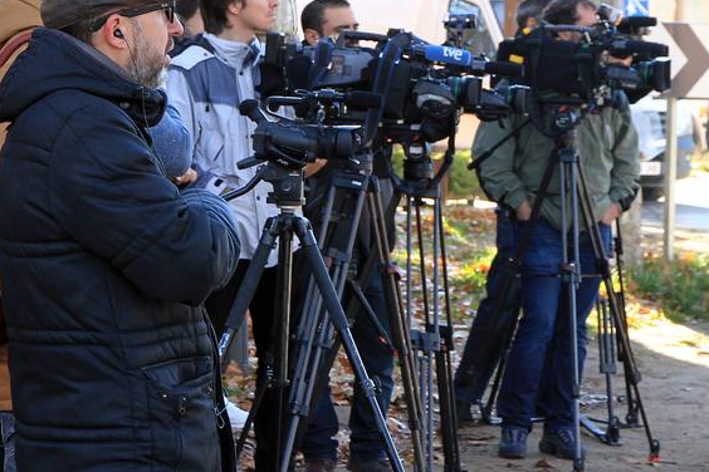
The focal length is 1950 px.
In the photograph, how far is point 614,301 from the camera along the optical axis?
887 centimetres

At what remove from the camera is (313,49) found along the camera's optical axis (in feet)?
22.9

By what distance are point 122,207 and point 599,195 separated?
5728mm

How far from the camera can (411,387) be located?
6.90 m

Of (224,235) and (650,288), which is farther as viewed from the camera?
(650,288)

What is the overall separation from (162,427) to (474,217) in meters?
16.4

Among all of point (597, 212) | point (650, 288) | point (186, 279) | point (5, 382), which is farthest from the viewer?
point (650, 288)

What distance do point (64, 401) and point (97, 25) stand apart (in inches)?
29.0

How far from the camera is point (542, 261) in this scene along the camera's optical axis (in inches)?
354

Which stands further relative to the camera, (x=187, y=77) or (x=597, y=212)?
(x=597, y=212)

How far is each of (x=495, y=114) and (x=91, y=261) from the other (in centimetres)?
368

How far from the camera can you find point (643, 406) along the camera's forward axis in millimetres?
9645

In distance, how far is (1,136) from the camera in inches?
172

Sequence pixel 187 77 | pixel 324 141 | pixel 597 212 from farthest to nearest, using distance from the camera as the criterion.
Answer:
pixel 597 212
pixel 187 77
pixel 324 141

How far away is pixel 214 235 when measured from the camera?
12.4 ft

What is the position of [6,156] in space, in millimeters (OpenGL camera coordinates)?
(-681, 156, -3835)

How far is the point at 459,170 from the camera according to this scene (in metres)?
21.9

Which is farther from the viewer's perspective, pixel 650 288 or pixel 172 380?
pixel 650 288

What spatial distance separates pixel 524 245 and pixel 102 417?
532cm

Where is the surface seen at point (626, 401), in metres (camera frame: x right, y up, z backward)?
(1.47, -0.89, -10.51)

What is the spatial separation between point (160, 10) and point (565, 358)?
204 inches

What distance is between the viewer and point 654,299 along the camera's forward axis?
14.1 metres

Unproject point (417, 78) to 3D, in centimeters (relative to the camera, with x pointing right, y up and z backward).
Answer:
(22, 55, -681)
